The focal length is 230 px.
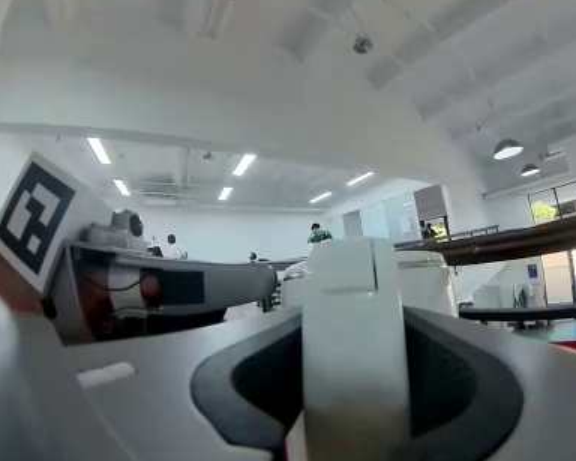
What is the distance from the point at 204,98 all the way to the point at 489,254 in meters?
2.50

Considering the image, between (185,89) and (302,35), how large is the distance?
1.53 meters

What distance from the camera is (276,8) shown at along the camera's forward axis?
1817mm

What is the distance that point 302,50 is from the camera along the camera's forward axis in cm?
234.0

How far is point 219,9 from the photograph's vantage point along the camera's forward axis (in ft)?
5.34

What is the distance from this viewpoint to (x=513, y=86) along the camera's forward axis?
2.12 m

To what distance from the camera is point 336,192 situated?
246.99 inches

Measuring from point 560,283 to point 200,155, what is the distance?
997.4 cm

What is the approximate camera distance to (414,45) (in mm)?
2121

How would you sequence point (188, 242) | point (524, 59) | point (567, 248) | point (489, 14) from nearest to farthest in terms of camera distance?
point (567, 248) < point (489, 14) < point (524, 59) < point (188, 242)

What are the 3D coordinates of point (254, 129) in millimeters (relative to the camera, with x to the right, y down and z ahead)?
(-388, -1020, 2266)

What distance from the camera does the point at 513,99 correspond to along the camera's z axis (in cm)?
240.5

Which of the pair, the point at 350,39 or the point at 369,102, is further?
the point at 369,102

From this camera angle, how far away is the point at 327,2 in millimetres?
1688

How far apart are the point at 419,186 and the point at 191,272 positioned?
5.87m

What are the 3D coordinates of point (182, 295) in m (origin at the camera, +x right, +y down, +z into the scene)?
(-0.061, 0.037, 0.132)

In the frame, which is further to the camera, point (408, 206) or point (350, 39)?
point (408, 206)
